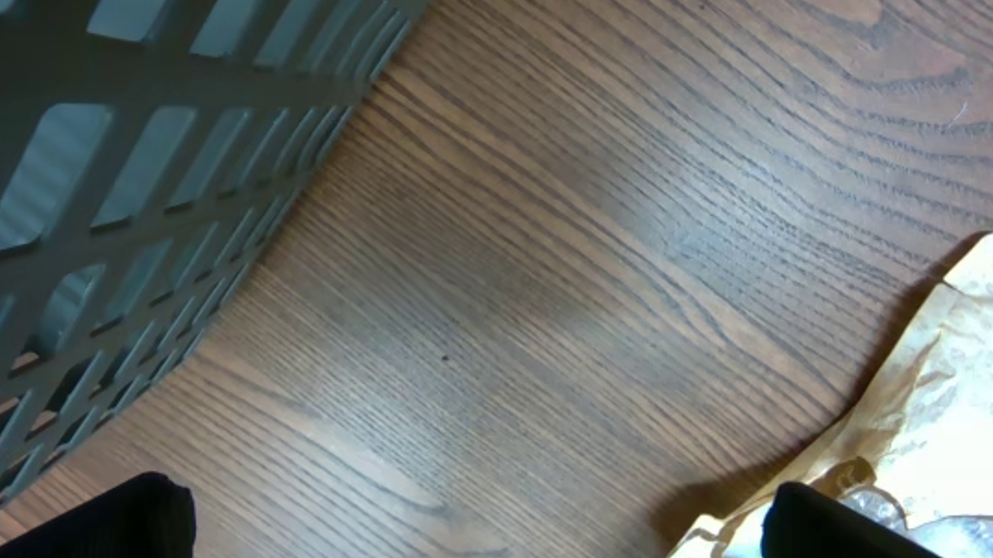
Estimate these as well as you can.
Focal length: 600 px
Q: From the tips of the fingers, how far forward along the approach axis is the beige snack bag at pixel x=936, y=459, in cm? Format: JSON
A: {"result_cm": 11.0}
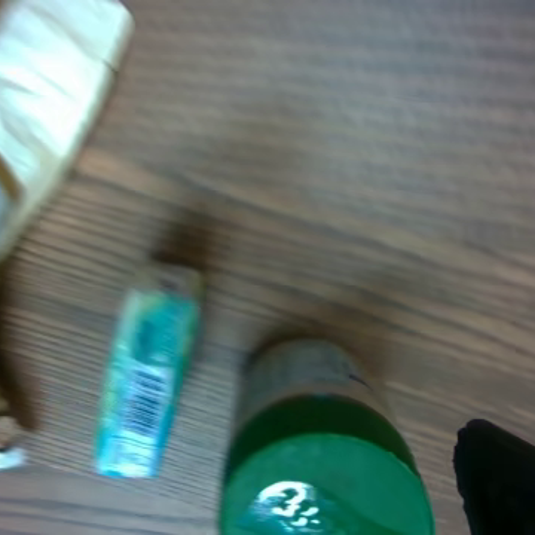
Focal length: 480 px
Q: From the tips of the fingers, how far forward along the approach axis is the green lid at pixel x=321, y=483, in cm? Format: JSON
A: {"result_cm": 3.1}
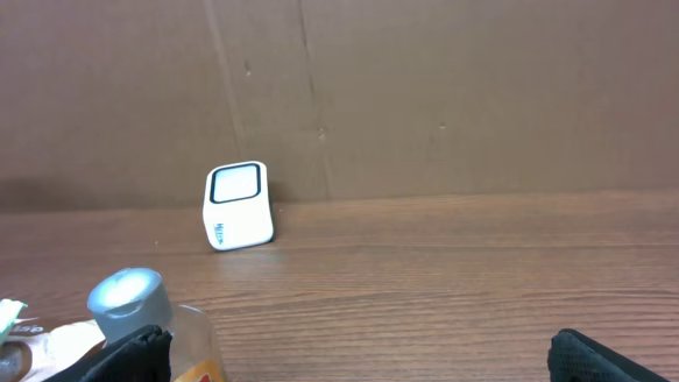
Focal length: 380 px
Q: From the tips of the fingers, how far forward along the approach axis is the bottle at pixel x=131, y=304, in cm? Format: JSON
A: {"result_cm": 6.5}
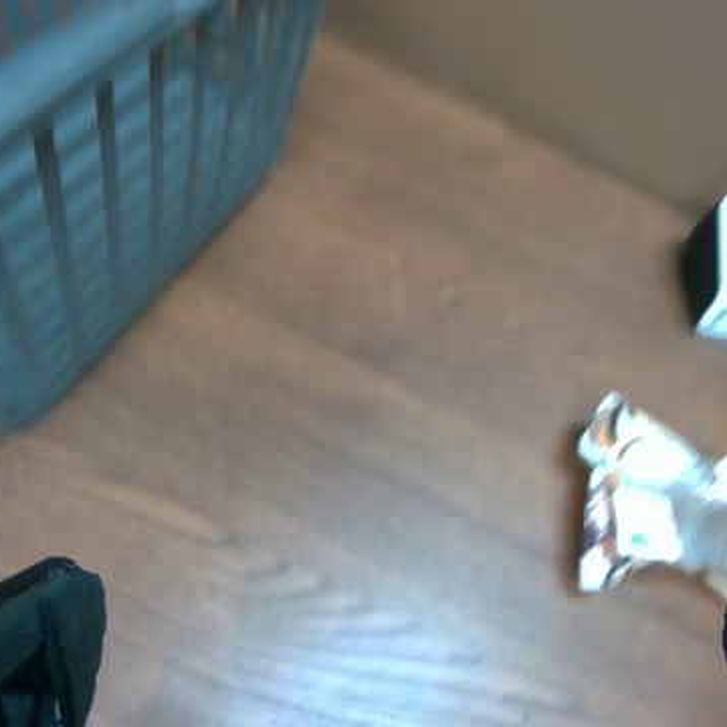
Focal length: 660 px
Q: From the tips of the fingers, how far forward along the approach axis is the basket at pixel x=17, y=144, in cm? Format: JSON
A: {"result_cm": 17.0}
